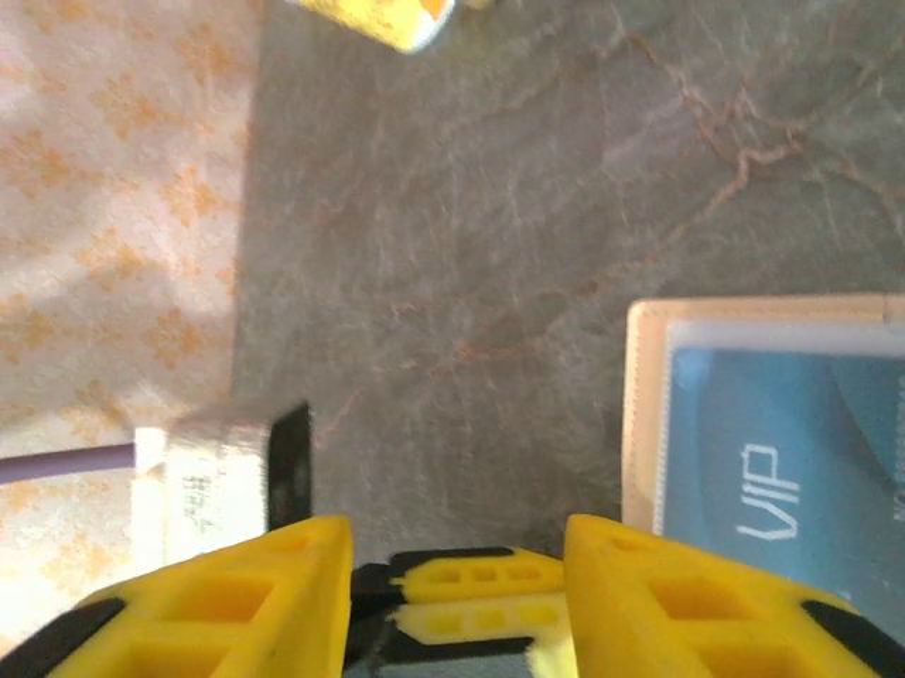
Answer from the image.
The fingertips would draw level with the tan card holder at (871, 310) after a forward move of 38 mm.
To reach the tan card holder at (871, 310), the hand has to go right.
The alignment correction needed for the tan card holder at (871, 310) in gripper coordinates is 87 mm to the right and 26 mm up.
